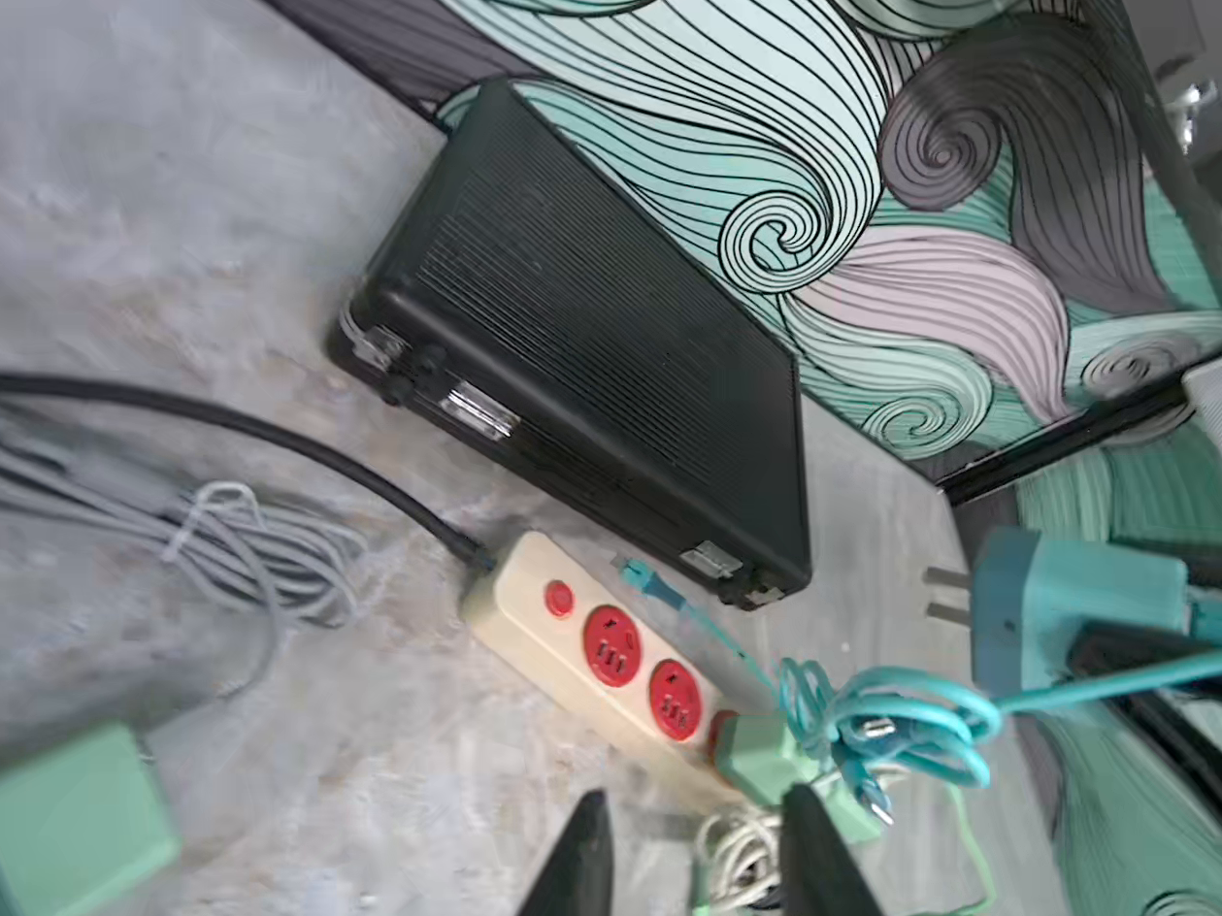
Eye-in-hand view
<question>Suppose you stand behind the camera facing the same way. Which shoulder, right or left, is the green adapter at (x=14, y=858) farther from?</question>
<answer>right</answer>
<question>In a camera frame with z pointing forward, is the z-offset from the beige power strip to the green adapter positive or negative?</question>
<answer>negative</answer>
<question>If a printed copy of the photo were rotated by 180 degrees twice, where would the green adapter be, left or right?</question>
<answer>left</answer>
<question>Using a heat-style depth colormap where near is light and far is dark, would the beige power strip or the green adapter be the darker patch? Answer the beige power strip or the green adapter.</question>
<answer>the beige power strip</answer>
